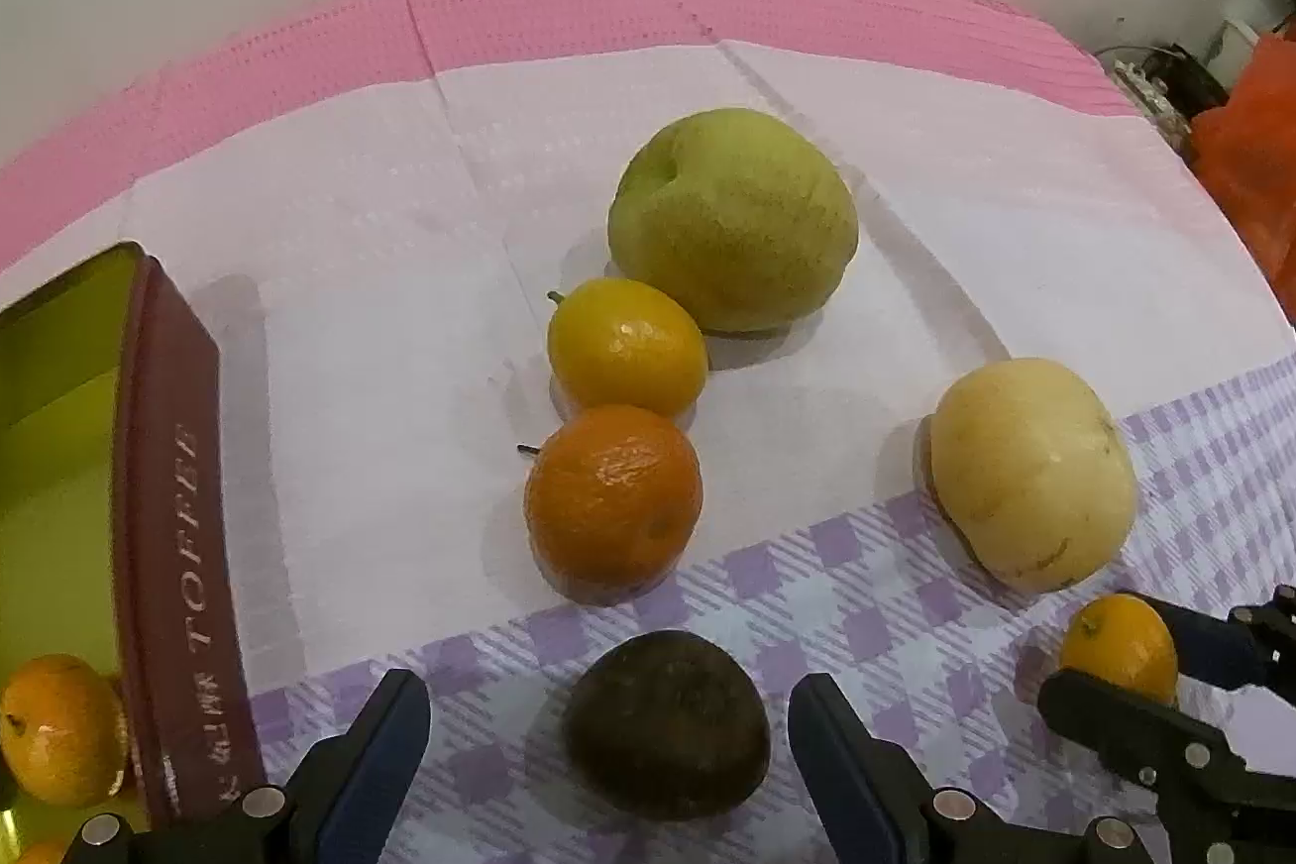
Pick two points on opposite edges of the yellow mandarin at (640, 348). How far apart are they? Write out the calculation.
Physical size ~ 3.8 cm
Edge pixels: (547, 339), (708, 355)
Size in the image = sqrt((708 - 547)**2 + (355 - 339)**2) = 162 px
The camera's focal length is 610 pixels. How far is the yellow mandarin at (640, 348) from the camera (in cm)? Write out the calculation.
Distance from the camera = focal length * physical size / size in the image = 610 * 3.8 / 162 = 14.3 cm
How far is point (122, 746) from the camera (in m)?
0.109
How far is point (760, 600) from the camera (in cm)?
14.8
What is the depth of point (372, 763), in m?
0.085
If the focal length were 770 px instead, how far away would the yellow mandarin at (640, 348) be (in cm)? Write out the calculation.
Distance from the camera = focal length * physical size / size in the image = 770 * 3.8 / 162 = 18.1 cm
